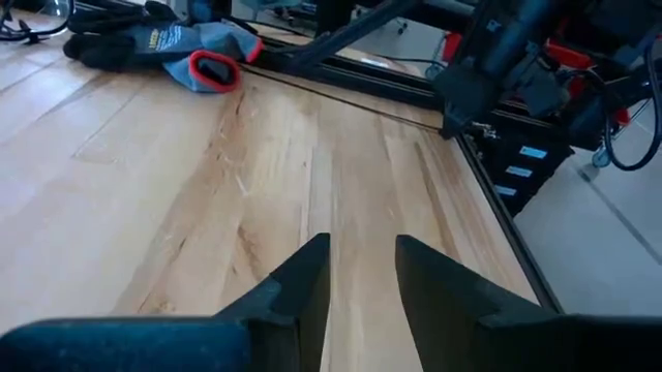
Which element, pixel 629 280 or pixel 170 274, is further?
pixel 629 280

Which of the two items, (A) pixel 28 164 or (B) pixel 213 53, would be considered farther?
(B) pixel 213 53

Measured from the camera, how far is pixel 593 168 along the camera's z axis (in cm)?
251.0

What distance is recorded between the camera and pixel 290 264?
0.267ft

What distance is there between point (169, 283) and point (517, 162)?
0.550 metres

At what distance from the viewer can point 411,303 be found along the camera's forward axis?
9.0 centimetres

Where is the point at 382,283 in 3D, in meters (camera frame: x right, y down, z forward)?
(0.036, 0.072, 0.252)

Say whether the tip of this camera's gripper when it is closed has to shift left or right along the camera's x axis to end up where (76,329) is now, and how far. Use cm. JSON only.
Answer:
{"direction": "left", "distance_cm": 3.7}

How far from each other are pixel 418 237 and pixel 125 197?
0.240 metres

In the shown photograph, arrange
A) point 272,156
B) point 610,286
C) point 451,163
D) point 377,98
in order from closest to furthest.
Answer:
point 272,156, point 451,163, point 377,98, point 610,286

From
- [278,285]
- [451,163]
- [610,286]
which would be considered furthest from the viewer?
[610,286]

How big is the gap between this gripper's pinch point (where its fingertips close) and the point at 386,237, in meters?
0.185

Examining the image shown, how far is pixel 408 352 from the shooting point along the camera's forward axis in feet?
0.711

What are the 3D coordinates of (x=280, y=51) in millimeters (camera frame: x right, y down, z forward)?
(-75, -194, 470)

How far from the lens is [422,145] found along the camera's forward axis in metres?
0.430

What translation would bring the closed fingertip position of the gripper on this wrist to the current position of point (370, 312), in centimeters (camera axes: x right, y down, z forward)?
(1.5, 6.7, 12.2)

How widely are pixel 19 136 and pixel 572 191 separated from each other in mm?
2647

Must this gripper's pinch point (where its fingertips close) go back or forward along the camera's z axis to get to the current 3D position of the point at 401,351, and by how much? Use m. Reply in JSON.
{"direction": "forward", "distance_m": 0.107}

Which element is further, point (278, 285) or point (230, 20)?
point (230, 20)

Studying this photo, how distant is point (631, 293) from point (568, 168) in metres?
1.106

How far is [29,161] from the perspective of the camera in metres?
0.252

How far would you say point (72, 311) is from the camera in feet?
0.605

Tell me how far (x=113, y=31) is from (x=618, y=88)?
67.7 centimetres

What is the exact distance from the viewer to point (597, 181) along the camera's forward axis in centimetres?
238.0

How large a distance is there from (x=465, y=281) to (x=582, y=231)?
2.269 meters

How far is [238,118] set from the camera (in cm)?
36.8

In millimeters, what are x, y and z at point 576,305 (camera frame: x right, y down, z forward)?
(1057, 509, 1442)
